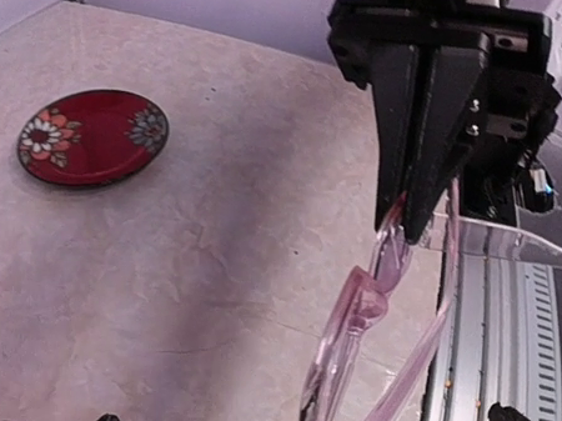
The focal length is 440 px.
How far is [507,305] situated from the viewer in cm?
36.9

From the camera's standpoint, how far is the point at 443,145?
0.16 metres

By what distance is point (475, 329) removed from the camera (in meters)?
0.35

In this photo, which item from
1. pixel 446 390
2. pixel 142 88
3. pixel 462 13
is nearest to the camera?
pixel 462 13

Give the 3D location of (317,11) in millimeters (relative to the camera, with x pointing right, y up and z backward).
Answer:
(56, 316, -653)

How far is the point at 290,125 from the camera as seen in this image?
1.664ft

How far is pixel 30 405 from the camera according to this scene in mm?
247

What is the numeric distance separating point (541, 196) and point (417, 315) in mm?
283

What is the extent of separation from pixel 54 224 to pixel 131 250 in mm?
79

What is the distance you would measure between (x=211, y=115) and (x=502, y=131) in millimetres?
360

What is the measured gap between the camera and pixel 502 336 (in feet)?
1.13

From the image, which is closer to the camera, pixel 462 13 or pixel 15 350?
pixel 462 13

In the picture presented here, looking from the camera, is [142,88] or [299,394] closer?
[299,394]

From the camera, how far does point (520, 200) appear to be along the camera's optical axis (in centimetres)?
48.2

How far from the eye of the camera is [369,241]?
401 millimetres

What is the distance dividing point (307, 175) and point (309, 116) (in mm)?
109

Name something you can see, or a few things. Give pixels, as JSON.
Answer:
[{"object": "pale pink sunglasses", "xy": [341, 327]}]

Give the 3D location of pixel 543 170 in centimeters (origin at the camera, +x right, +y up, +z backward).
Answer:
(34.9, 5.5, -51.5)
